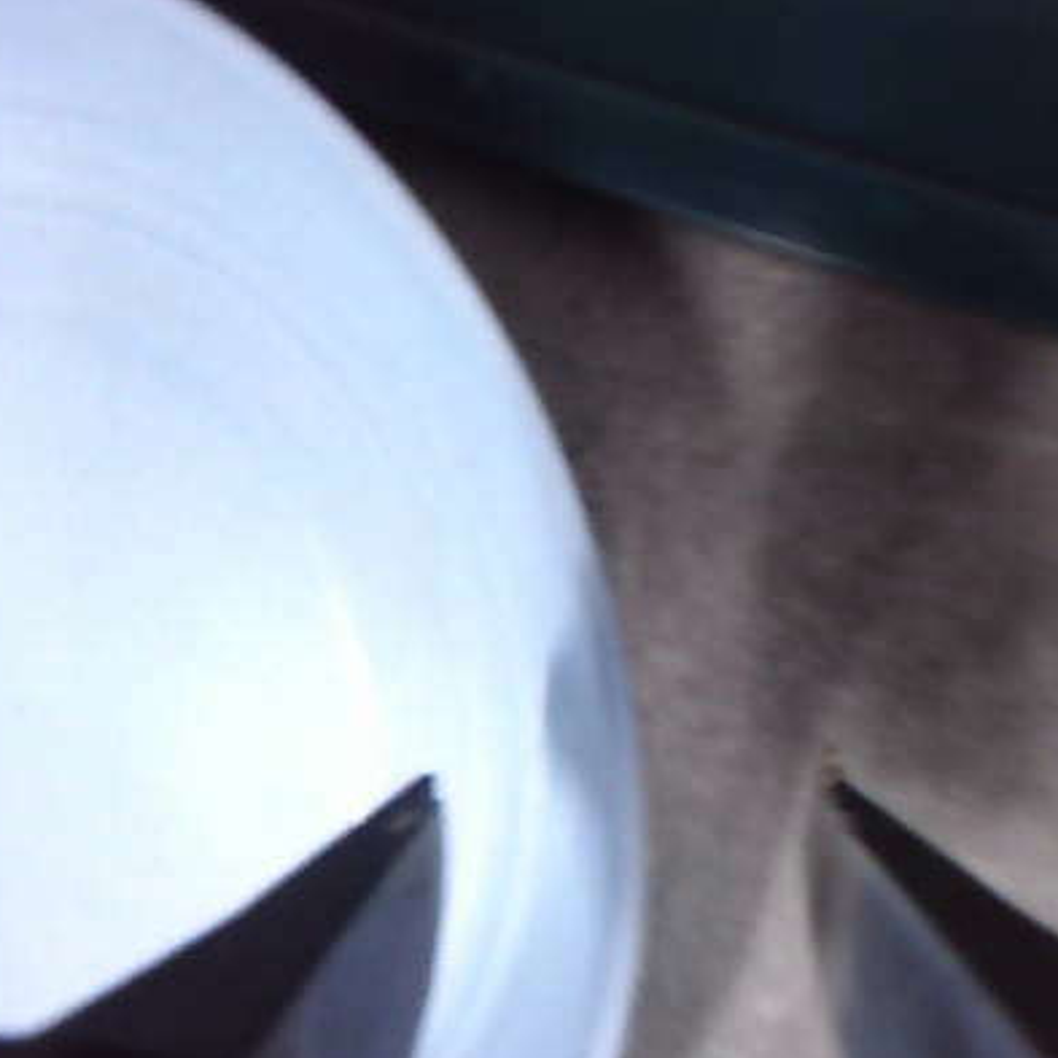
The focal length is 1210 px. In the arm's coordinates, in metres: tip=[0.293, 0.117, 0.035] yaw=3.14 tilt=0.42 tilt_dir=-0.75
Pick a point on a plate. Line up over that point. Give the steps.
Plate: at (71, 469)
Spot straight below the gripper: (700, 798)
Error right in the picture ≈ -0.087 m
Error up in the picture ≈ 0.039 m
Picture right, in the arm's axes = (cos(yaw), sin(yaw)) = (cos(3.14), sin(3.14)) = (-1.000, 0.002)
Picture up, in the arm's axes = (-sin(yaw), cos(yaw)) = (-0.002, -1.000)
Move = error right × picture right + error up × picture up = -0.087 × (-1.000, 0.002) + 0.039 × (-0.002, -1.000) = (0.087, -0.039) m
Goal = tip + move = (0.293, 0.117) + (0.087, -0.039) = (0.380, 0.078) m
Length of the move = √(0.087² + (-0.039)²) = 0.095 m
Already lined up (within 0.02 m)? 0.095 ≥ 0.02, so no
